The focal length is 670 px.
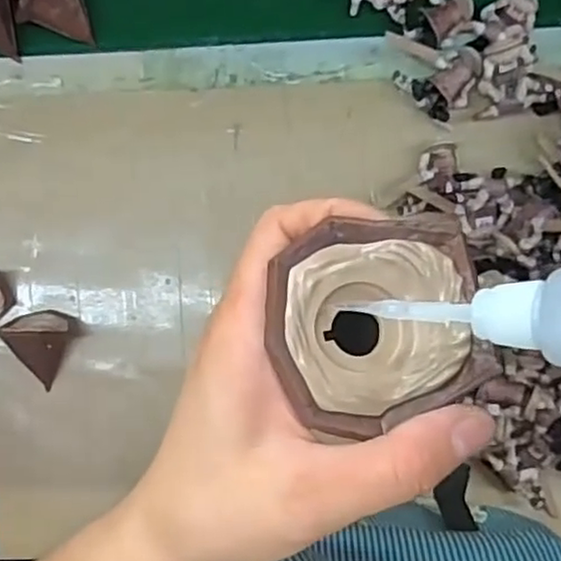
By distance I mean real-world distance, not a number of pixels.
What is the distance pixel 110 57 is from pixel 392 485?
510mm

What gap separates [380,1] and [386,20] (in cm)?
1.8

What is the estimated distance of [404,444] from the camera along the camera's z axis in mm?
184

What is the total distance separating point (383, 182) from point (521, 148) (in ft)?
0.36

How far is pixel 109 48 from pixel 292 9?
161 mm

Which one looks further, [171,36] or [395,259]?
[171,36]

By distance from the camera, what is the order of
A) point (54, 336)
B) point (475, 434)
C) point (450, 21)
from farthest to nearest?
point (450, 21) > point (54, 336) > point (475, 434)

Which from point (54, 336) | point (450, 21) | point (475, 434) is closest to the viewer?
point (475, 434)

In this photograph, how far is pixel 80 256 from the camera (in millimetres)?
585

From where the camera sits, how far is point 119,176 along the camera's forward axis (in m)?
0.58

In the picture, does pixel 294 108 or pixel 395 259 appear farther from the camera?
pixel 294 108

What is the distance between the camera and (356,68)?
602 mm

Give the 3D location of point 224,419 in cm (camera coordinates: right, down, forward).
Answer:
(-1.6, 4.1, 19.1)

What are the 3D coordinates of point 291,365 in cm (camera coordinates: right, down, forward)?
(0.3, 2.5, 19.3)

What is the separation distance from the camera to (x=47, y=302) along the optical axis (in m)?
0.58

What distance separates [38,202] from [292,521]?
1.547 ft

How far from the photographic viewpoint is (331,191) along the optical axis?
59.4 centimetres

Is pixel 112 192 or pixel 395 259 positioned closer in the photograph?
pixel 395 259

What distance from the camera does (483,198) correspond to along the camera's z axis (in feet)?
1.77

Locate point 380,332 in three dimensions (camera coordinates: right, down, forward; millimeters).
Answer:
(30, 16, 208)

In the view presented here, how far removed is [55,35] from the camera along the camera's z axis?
58.6 cm

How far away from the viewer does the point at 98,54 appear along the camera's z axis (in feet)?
1.94

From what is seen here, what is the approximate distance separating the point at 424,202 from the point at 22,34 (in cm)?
36.9
